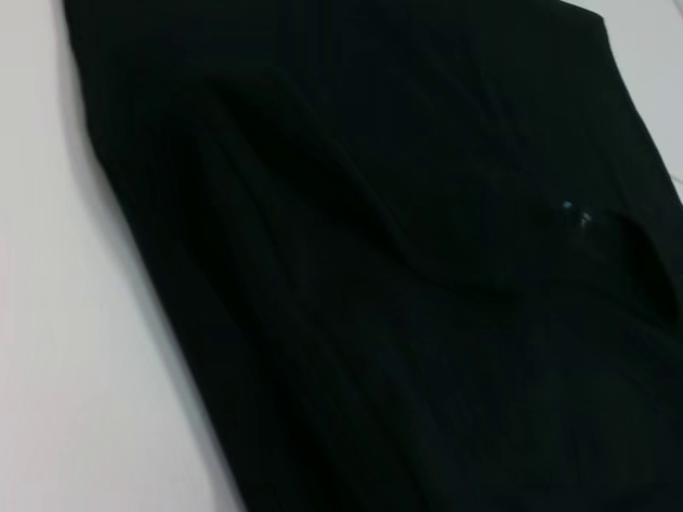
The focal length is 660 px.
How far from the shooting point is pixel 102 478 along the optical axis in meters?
0.163

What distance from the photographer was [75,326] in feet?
0.579

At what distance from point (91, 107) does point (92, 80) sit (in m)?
0.011

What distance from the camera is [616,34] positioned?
0.654 metres

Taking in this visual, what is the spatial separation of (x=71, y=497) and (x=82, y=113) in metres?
0.118

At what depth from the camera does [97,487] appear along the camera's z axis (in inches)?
6.36

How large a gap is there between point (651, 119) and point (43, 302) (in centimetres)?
56.7

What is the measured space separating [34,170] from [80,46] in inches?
2.16

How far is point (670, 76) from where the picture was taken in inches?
28.46

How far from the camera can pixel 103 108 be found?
215mm

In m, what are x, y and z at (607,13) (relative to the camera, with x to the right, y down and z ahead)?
(0.261, -0.239, 0.659)

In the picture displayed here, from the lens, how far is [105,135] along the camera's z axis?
0.693 feet

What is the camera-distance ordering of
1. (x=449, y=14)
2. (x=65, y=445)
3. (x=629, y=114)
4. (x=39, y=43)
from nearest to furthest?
(x=65, y=445), (x=39, y=43), (x=449, y=14), (x=629, y=114)

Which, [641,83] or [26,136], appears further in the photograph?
[641,83]

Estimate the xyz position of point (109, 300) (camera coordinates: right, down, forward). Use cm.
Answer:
(-6.5, 1.3, 18.6)

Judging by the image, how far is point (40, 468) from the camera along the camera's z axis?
155 mm

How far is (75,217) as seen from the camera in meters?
0.189

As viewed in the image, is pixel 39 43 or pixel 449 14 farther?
pixel 449 14

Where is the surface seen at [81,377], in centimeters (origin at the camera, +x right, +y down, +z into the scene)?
(-6.7, 3.1, 17.1)

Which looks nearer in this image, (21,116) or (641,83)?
(21,116)

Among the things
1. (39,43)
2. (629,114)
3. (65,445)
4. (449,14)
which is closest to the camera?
(65,445)

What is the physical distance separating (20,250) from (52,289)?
1.3 cm

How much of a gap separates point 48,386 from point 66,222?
0.047m
